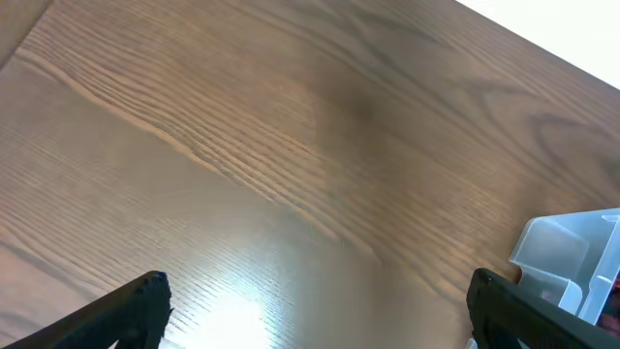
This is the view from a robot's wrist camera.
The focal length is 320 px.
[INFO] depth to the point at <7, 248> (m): 0.36
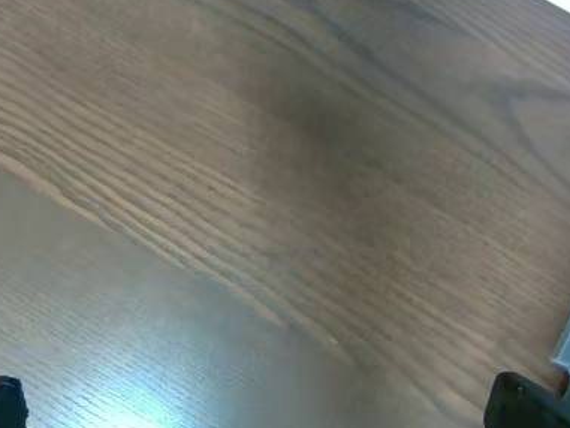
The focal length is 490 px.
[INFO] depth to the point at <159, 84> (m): 0.39
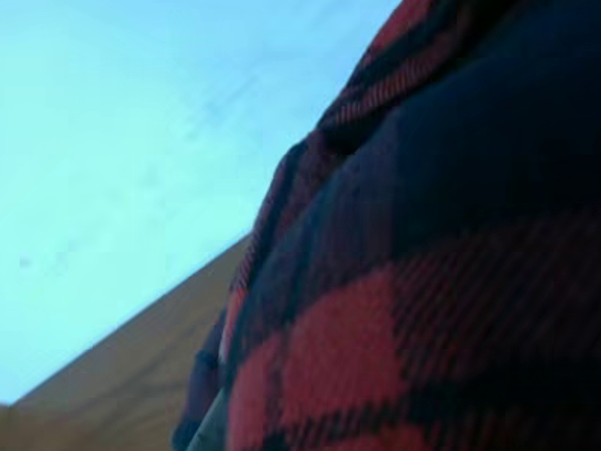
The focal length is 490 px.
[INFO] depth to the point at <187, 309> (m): 0.59
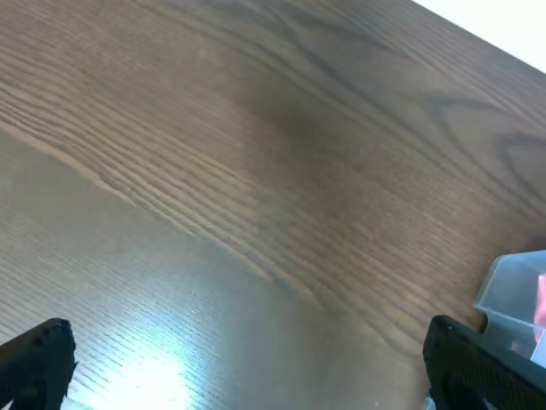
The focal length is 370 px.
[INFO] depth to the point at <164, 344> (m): 0.35
